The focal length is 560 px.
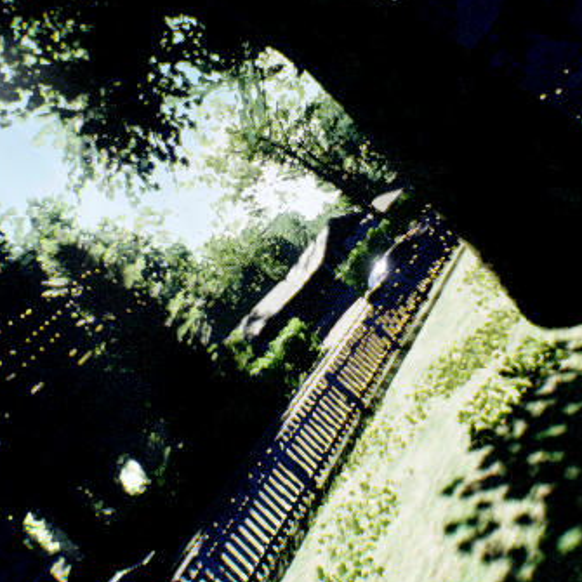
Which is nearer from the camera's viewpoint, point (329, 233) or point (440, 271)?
point (440, 271)

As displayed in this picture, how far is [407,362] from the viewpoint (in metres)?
13.8

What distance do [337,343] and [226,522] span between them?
834 inches

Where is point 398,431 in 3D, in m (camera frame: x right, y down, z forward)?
(1.91, 2.43, 10.35)

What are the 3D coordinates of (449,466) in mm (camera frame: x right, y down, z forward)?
(1999, 2164, 7423)

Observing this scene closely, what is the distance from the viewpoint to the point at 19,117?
1221cm

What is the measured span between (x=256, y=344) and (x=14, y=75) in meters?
37.8

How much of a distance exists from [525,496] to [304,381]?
27.1 m

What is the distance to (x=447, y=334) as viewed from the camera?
12336mm

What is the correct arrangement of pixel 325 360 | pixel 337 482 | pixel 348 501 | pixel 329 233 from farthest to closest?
pixel 329 233 → pixel 325 360 → pixel 337 482 → pixel 348 501

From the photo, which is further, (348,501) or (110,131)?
(110,131)

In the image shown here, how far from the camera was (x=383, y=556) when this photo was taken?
23.8ft

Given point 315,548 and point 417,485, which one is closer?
point 417,485

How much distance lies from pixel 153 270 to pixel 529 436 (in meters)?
55.7

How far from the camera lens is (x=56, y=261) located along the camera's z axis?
3575 cm

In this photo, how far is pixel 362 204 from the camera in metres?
68.6

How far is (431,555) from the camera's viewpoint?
624cm

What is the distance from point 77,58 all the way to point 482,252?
1054 cm

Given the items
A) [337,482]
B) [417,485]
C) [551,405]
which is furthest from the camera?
[337,482]

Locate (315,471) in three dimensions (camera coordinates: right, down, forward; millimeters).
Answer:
(515, 3781, 12599)

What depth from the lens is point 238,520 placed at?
1131 centimetres

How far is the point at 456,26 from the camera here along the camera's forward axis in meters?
21.5

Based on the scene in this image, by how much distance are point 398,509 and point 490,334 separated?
339 cm
